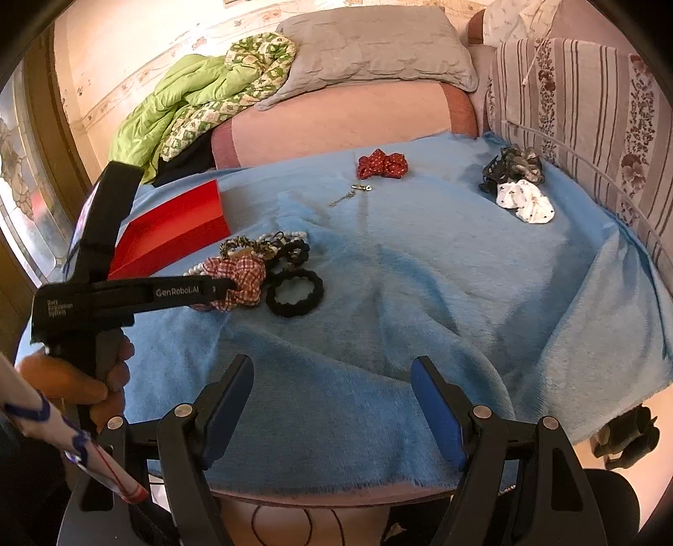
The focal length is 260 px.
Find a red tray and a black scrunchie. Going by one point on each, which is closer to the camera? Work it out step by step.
Red tray: at (188, 222), depth: about 42.8 cm
Black scrunchie: at (286, 310), depth: about 21.8 cm
Comparison: 21.8 < 42.8
Closer to the camera: black scrunchie
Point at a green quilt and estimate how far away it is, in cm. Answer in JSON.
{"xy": [202, 91], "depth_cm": 54.9}
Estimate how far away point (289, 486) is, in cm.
12.7
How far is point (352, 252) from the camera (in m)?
0.266
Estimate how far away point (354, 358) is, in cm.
17.9
